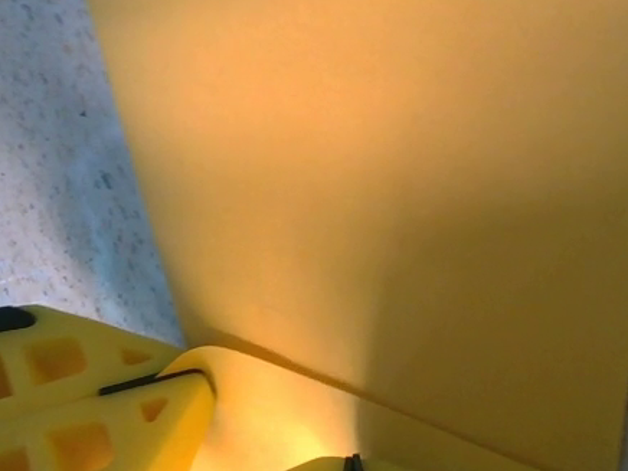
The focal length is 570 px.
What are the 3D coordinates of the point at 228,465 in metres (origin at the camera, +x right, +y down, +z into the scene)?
(-0.020, 0.054, 0.130)

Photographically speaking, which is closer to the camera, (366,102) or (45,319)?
(366,102)

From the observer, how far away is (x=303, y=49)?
76mm

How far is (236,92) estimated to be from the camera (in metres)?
0.089

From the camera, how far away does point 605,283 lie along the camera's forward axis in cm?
5.4

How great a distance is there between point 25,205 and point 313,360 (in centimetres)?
14.4

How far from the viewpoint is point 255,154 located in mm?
90

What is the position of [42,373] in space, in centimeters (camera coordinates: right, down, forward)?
(-5.4, 2.8, 11.3)

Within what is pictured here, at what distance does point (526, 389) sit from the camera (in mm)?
64

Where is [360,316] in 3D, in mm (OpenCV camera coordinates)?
(7, 12, 82)

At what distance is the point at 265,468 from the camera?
0.117 meters

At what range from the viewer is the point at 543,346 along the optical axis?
0.199 ft

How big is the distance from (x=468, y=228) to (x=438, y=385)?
23 millimetres

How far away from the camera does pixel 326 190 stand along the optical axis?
0.080m

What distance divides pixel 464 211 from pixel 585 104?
0.058 ft

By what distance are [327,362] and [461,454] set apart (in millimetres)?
27

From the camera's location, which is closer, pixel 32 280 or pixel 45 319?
pixel 45 319

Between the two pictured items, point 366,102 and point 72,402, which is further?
point 72,402

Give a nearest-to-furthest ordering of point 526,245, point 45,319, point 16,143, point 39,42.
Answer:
point 526,245 → point 45,319 → point 39,42 → point 16,143

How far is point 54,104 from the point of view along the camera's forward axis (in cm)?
14.9

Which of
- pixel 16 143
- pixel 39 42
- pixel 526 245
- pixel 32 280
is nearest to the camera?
pixel 526 245

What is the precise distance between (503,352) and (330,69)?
0.135 feet
